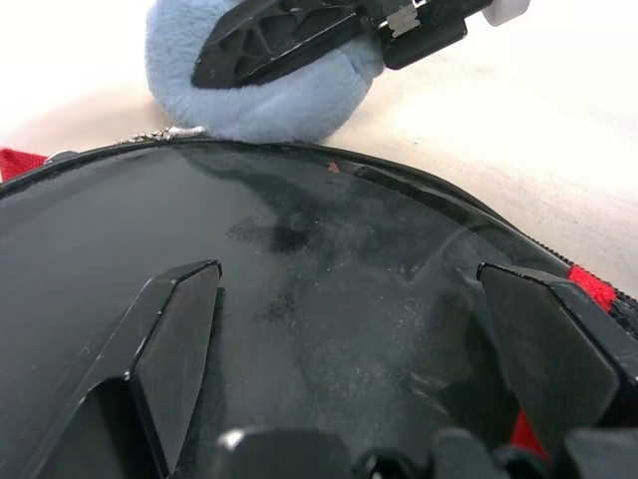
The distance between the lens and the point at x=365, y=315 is 11 cm.
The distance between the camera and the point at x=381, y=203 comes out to 14 cm.
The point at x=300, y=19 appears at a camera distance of 13 cm.
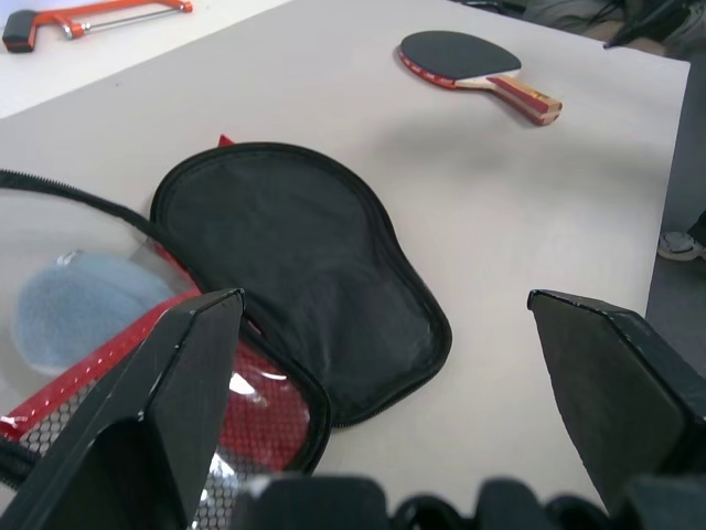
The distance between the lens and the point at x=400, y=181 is 39 cm.
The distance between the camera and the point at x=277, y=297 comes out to 28 cm.
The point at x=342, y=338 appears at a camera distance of 27 cm.
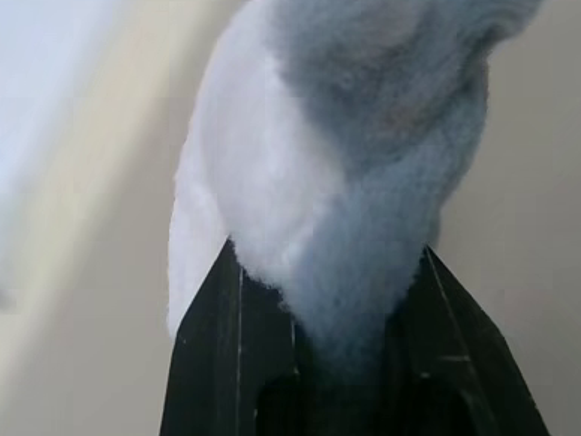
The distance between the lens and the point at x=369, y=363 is 7 cm.
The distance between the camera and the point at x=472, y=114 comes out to 7 cm.
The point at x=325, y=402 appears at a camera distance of 7 cm.
